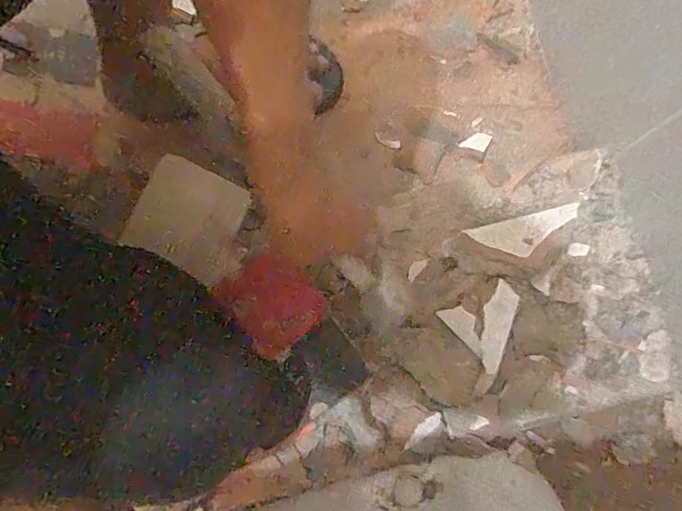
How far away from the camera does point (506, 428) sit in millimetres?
502

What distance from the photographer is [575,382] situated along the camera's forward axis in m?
0.503

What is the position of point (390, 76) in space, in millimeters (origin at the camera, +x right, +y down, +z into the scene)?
(63, -228, 643)

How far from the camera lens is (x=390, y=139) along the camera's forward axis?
0.629m

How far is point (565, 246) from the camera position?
51.4 cm

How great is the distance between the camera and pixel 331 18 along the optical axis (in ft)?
2.204

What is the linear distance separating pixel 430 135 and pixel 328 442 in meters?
0.374

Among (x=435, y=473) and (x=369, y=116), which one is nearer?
(x=435, y=473)

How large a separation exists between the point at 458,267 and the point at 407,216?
76 millimetres

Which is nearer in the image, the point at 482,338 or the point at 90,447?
the point at 90,447

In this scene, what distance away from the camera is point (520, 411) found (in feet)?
1.648

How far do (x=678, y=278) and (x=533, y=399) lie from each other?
0.193 m

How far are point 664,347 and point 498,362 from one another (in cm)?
17.2

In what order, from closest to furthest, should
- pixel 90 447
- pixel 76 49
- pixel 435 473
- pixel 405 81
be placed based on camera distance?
pixel 90 447, pixel 435 473, pixel 405 81, pixel 76 49

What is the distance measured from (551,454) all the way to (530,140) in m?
0.364

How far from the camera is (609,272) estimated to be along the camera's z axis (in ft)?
1.687

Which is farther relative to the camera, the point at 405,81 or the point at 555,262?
the point at 405,81

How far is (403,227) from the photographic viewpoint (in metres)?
0.532

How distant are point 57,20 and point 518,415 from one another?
2.459 feet

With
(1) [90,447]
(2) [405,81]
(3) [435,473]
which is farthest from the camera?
(2) [405,81]

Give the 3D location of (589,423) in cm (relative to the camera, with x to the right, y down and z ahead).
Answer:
(25.4, 17.3, 50.4)

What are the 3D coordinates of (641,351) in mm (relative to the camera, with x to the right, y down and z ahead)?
(305, 98, 497)

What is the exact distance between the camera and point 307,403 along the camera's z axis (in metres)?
0.477
